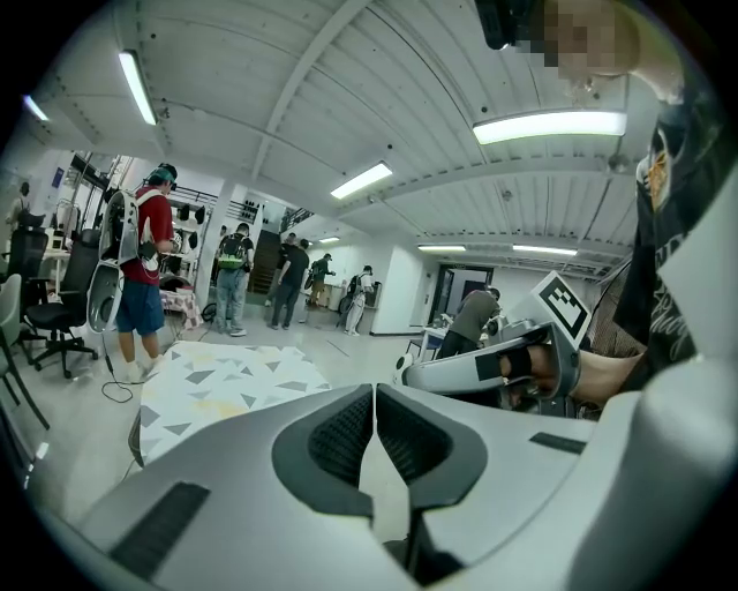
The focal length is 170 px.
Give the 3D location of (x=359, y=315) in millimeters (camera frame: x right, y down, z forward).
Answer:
(-295, 384, 3956)

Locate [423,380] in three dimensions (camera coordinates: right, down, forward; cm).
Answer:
(4.1, 6.5, 12.8)

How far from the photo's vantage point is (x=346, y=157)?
2.107 metres

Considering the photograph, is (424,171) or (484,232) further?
(484,232)

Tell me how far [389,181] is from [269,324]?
340.9 cm

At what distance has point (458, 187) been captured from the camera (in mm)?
2201

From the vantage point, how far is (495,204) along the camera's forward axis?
7.483ft

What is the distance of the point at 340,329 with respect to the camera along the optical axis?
13.779 feet

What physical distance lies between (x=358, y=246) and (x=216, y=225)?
3624 millimetres

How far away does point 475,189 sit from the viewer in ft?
6.950

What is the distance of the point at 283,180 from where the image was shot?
9.533ft

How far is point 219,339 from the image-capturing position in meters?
1.887

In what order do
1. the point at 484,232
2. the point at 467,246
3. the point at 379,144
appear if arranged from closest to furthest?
the point at 379,144 < the point at 484,232 < the point at 467,246

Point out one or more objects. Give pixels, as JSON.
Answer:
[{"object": "ribbed ceiling", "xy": [347, 105]}]

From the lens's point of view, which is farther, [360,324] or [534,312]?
[360,324]

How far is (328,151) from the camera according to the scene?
6.648 ft

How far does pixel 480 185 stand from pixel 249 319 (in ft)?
15.159

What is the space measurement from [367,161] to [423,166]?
31.65 inches
